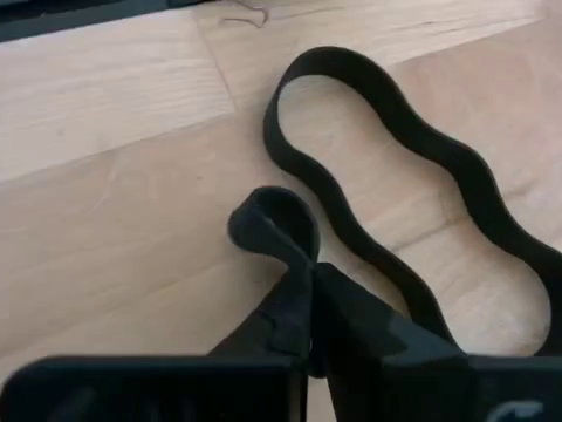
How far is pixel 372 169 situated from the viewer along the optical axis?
0.478ft

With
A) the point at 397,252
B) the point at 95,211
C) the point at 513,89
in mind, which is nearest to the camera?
the point at 95,211

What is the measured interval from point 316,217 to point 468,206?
0.212 ft

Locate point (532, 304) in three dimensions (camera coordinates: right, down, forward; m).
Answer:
(0.099, 0.037, 0.150)

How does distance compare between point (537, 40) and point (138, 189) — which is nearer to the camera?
point (138, 189)

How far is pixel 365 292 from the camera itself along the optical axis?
8.3 centimetres

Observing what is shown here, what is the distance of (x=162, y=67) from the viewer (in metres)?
0.134

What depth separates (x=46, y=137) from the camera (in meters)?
0.118

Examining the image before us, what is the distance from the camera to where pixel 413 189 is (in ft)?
0.486

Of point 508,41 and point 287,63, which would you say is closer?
point 287,63

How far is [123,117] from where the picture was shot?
126mm

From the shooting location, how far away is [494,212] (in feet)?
0.490

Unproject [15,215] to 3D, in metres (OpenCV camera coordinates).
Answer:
(-0.079, 0.001, 0.111)

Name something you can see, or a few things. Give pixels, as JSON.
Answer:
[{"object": "black rubber band", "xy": [425, 201]}]

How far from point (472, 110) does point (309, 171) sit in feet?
0.278

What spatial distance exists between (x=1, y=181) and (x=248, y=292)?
0.272ft

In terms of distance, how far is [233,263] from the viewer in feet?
0.407

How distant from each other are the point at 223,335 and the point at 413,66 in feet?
0.437
